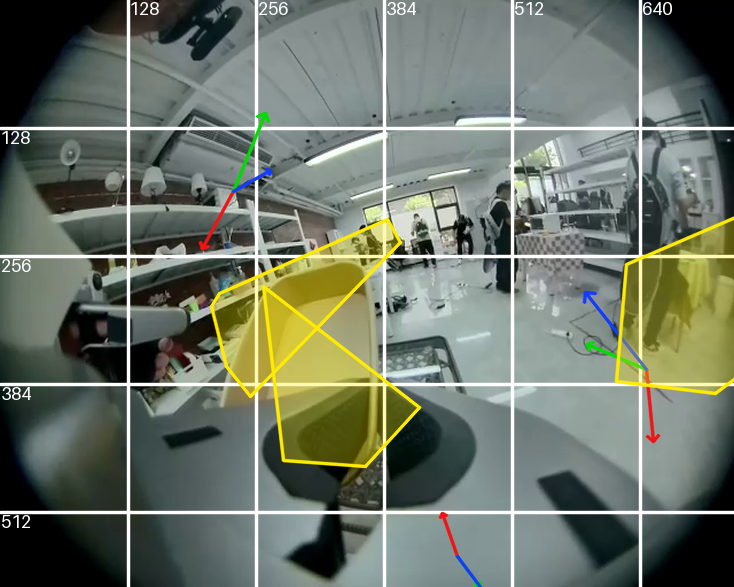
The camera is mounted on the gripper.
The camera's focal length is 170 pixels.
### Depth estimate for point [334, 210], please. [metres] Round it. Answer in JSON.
{"estimate_m": 5.1}

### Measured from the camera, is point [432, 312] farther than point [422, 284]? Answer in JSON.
{"estimate": false}

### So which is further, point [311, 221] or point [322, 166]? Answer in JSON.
{"estimate": "point [311, 221]"}

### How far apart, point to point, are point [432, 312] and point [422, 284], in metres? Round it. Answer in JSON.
{"estimate_m": 1.4}

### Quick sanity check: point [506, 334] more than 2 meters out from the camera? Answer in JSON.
{"estimate": false}

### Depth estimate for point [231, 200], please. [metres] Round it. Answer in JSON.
{"estimate_m": 1.4}

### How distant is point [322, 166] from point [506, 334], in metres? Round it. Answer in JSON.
{"estimate_m": 4.1}

